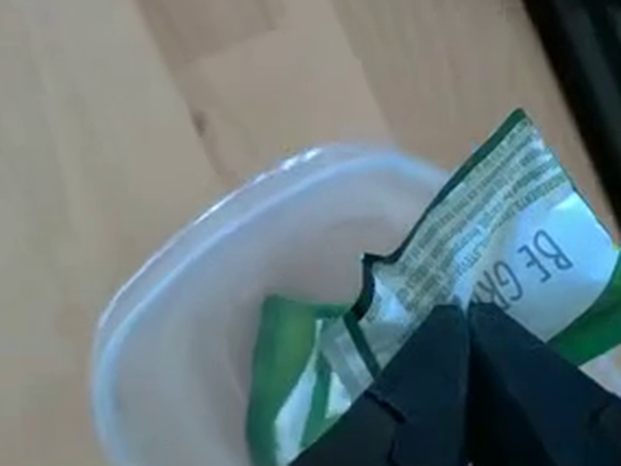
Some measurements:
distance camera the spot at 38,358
approx. 188 mm
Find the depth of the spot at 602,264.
approx. 99 mm
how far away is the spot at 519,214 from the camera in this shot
approx. 99 mm
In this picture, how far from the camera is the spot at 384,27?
approx. 190 mm
